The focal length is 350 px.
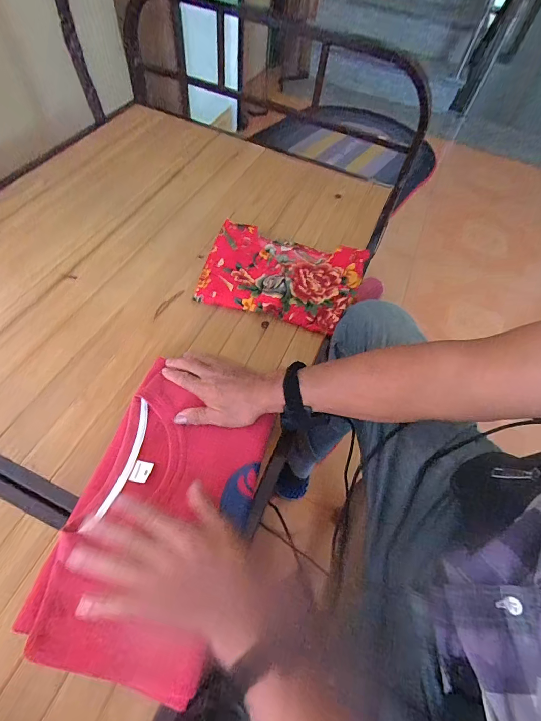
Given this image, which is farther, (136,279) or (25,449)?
(136,279)

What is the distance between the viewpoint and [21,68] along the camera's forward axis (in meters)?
1.00

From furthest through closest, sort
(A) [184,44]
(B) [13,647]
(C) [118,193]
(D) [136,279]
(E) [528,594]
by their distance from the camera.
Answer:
(A) [184,44], (C) [118,193], (D) [136,279], (B) [13,647], (E) [528,594]

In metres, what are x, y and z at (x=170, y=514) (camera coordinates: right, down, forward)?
(-0.108, 0.165, 0.376)

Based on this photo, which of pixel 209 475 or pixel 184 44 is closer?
pixel 209 475

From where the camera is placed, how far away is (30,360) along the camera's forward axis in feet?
1.87

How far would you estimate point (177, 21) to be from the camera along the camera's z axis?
1226mm

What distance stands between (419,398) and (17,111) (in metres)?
1.44

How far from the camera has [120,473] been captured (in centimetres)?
45.3

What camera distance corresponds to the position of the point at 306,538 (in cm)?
75.6

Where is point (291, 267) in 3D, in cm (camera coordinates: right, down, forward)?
(4.1, -18.4, 69.1)

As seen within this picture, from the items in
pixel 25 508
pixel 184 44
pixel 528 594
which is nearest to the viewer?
pixel 528 594

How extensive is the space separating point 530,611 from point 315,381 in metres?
0.27

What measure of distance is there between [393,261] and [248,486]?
1.42 m

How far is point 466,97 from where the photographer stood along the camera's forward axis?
2.05 metres

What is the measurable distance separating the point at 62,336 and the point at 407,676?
0.65 m

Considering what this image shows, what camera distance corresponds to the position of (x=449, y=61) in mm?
2036

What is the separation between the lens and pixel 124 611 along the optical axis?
1.087ft

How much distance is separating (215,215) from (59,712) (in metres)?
0.83

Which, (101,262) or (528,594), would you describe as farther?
(101,262)

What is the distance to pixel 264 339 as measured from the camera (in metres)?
0.64

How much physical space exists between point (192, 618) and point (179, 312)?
0.47m

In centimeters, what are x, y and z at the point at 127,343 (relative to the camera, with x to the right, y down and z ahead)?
(-24.9, -3.0, 61.0)
